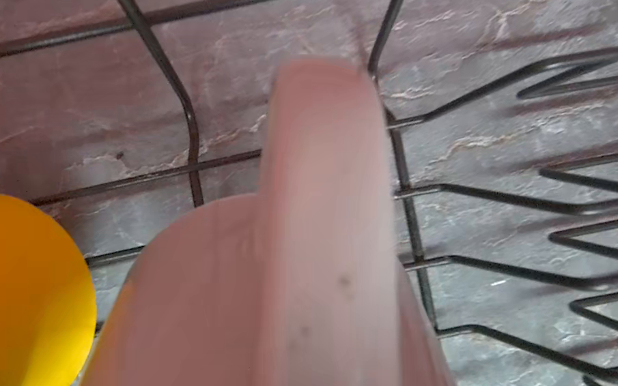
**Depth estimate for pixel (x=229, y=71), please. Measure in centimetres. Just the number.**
19.9

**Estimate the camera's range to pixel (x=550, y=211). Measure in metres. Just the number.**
0.211

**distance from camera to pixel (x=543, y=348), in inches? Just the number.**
7.4

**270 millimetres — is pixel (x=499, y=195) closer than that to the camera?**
yes

